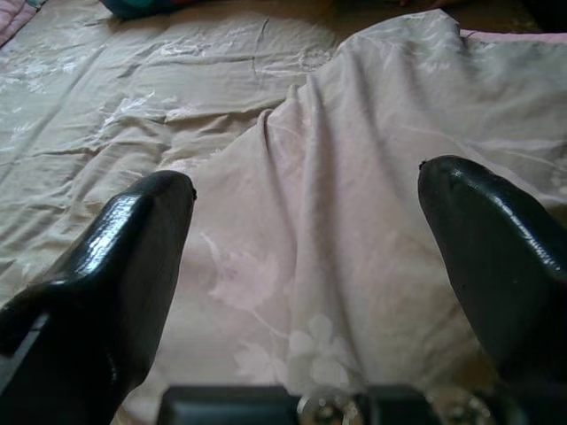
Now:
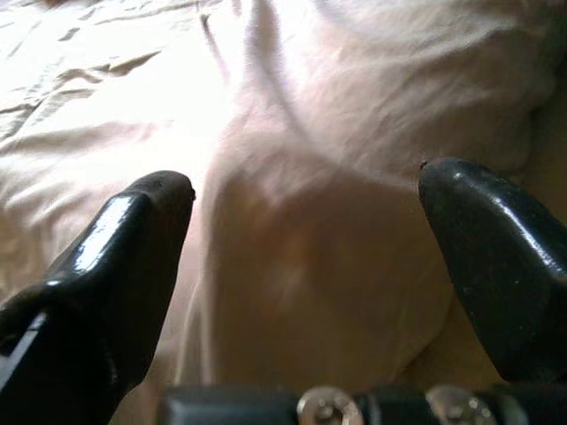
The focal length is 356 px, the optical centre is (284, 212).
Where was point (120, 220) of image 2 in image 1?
on the gripper
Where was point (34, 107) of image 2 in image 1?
[93, 153]
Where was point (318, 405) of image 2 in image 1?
on the gripper
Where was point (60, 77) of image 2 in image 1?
[118, 123]
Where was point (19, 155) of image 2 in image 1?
hidden
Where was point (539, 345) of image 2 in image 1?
on the gripper
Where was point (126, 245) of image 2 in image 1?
on the gripper
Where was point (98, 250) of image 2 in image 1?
on the gripper
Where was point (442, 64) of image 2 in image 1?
hidden
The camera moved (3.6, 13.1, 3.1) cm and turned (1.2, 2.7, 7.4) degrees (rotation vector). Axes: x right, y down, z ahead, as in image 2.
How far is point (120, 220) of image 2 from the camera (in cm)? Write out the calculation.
In image 1: it moves with the camera, so can't triangulate
Depth by eye ≈ 6.5 cm
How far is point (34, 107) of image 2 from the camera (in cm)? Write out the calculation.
In image 1: (93, 153)
Lens distortion: small
Corrected for the turn = (93, 153) rotated by (-1.2, -2.7, -7.4) degrees = (66, 186)
Shift in y = 186 - 107 = 79 px
Pixels from centre = 186 - 212 = -26 px
Depth = (focal length · move down - pixels from centre · move ahead) / shift = (356 · 13.1 - (-26) · 3.1) / 79 = (4663.6 - (-80.6)) / 79 = 4744.2 / 79 = 60.1 cm
